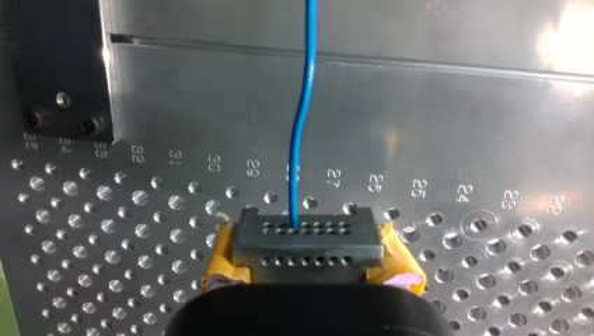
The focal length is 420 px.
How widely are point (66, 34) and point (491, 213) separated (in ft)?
0.692

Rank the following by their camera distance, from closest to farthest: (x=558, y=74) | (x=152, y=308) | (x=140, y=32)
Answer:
(x=558, y=74) → (x=140, y=32) → (x=152, y=308)

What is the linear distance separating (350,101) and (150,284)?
15.6 centimetres

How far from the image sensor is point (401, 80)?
18.0 centimetres

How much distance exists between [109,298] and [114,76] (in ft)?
0.443

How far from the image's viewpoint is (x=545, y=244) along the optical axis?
0.646ft

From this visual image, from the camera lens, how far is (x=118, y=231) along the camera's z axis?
0.235 metres

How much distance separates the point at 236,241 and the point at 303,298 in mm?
43

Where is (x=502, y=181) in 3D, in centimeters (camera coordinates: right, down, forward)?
(9.1, 0.1, 18.9)

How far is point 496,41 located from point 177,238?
18.0 cm

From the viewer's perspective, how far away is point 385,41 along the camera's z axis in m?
0.175

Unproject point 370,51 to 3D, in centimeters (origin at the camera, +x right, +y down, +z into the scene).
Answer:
(3.0, -5.4, 17.7)

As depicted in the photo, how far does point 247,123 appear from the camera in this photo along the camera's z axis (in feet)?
0.652

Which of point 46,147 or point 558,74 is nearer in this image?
point 558,74

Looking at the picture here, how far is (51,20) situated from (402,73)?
0.522ft

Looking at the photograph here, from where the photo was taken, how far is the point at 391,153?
19.2cm

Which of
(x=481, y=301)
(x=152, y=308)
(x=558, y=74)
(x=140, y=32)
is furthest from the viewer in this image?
(x=152, y=308)

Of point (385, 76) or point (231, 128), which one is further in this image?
point (231, 128)

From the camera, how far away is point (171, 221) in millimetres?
226

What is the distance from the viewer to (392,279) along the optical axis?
11.2cm

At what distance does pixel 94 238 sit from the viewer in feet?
0.784

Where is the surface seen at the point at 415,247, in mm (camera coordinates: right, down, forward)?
(57, 33, 208)

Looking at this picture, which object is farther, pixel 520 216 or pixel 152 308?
pixel 152 308
